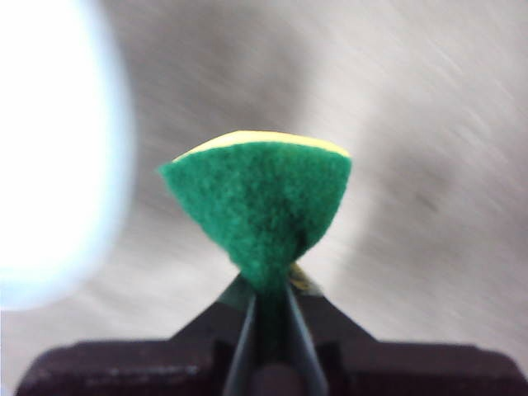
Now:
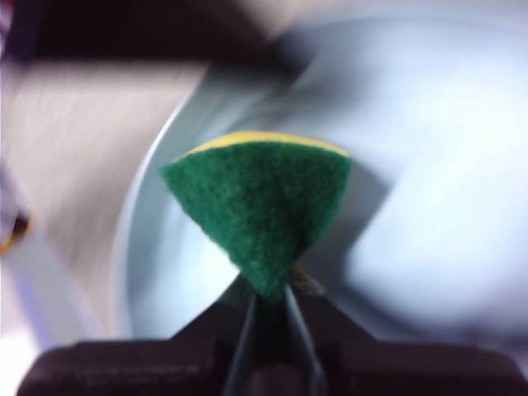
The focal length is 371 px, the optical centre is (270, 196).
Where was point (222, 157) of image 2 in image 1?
moved
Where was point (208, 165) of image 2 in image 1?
moved
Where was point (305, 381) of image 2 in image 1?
on the gripper
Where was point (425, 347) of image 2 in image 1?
on the gripper
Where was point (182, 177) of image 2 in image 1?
moved
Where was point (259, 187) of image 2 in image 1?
moved
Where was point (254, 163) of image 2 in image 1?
moved
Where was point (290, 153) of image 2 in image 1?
moved
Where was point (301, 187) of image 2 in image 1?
moved
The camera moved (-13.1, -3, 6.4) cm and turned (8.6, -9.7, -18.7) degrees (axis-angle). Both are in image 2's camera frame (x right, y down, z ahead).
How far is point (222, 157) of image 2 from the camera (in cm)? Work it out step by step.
Match in image 1: it moved, so can't triangulate
Depth by eye ~ 10.7 cm
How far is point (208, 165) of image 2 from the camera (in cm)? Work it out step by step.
Match in image 1: it moved, so can't triangulate
Depth by eye ~ 10.8 cm
